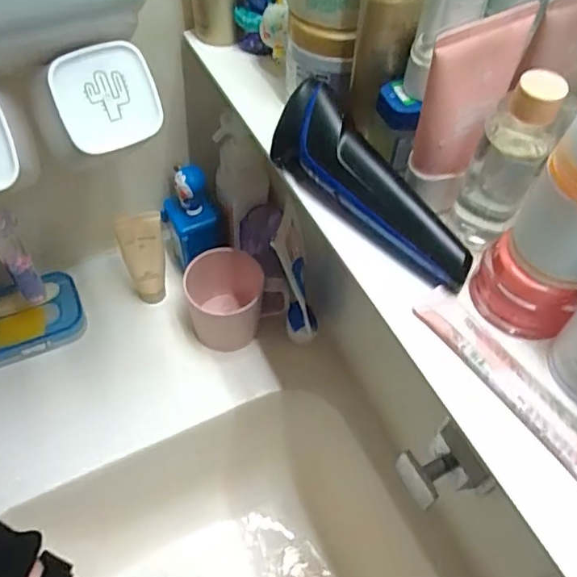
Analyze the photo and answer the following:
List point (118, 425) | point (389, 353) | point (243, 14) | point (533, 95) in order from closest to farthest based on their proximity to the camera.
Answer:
point (533, 95)
point (243, 14)
point (118, 425)
point (389, 353)

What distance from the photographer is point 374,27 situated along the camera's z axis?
324 millimetres

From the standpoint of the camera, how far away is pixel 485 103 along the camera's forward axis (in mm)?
295

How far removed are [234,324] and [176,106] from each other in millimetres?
227

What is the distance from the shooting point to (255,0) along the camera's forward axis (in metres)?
0.42

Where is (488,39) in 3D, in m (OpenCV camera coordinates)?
(0.095, -0.119, 0.272)

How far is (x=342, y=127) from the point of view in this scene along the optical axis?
0.34 meters

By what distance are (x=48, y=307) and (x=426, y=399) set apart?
398 millimetres

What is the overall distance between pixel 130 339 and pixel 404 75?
384 millimetres

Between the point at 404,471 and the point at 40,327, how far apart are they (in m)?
0.38

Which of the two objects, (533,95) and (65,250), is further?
(65,250)

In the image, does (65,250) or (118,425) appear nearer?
(118,425)

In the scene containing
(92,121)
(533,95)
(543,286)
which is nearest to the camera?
(533,95)

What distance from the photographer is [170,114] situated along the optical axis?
550mm

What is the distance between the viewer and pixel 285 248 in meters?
0.46

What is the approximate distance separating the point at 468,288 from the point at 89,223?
41.0 centimetres

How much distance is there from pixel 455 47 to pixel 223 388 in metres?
0.39

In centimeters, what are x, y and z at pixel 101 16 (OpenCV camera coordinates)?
(-10.4, -15.1, 30.7)

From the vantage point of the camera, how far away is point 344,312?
58.8cm

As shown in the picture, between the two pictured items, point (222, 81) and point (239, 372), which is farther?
point (239, 372)

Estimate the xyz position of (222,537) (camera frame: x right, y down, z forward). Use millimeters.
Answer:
(-71, 264, 615)

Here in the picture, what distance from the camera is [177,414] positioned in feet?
1.79

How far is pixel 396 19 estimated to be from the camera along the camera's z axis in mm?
315
